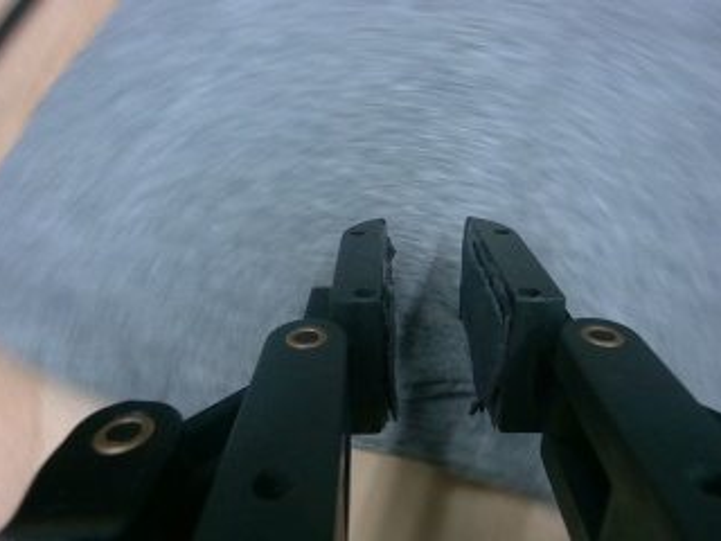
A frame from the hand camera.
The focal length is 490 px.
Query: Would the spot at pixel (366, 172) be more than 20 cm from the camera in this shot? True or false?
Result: false
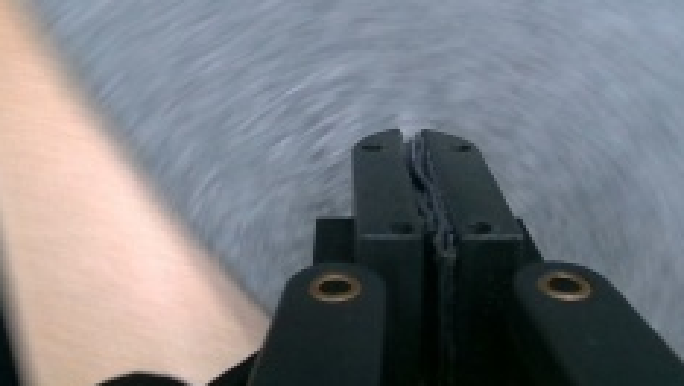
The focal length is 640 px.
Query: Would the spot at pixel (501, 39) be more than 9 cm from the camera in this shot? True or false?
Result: true
